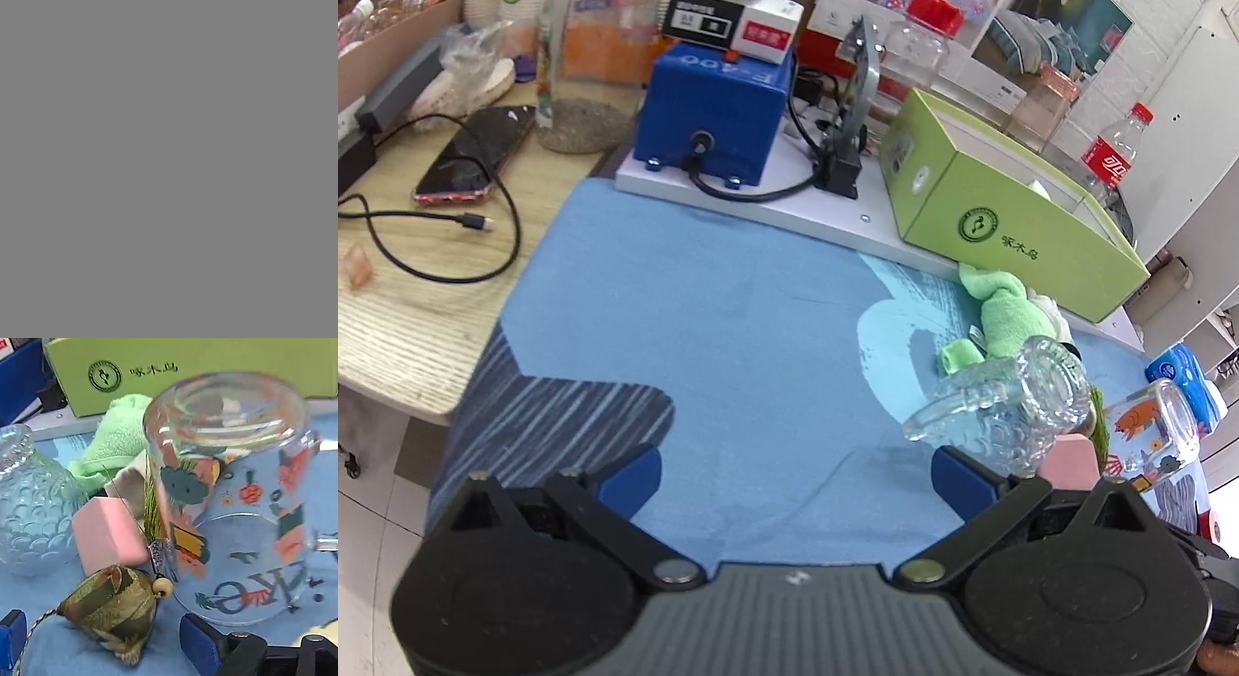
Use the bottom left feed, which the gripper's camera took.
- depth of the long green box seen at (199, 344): 0.269 meters
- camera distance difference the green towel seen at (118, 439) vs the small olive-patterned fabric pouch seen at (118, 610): 0.092 meters
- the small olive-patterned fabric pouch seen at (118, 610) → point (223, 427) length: 0.091 meters
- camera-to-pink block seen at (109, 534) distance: 0.169 meters
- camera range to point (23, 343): 0.436 meters
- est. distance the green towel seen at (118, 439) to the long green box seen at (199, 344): 0.118 meters
